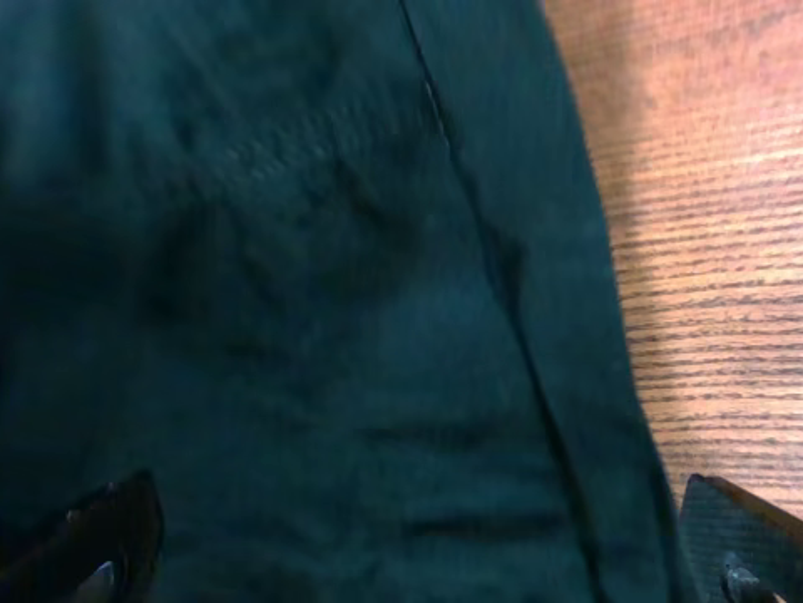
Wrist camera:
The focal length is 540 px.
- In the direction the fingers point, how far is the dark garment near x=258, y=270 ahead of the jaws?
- Along the tool axis, the dark garment near x=258, y=270 sits beyond the tool tip by 0.063 m.
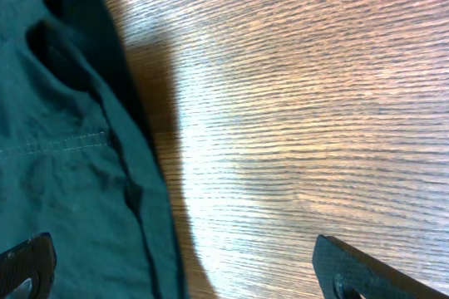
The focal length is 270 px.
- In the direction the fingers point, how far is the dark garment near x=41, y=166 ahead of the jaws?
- Along the tool axis, the dark garment near x=41, y=166 sits beyond the tool tip by 0.098 m.
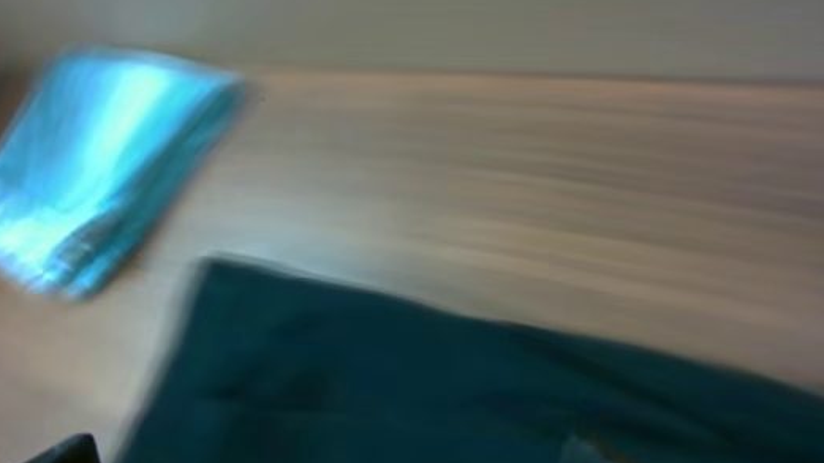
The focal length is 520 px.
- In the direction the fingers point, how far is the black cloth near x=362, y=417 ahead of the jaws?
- Along the tool axis, the black cloth near x=362, y=417 sits beyond the tool tip by 0.211 m.
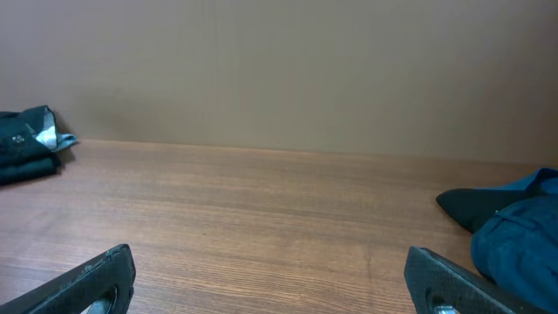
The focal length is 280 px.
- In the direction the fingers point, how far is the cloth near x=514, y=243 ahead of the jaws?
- Along the tool axis, the cloth near x=514, y=243 sits beyond the tool tip by 0.157 m.
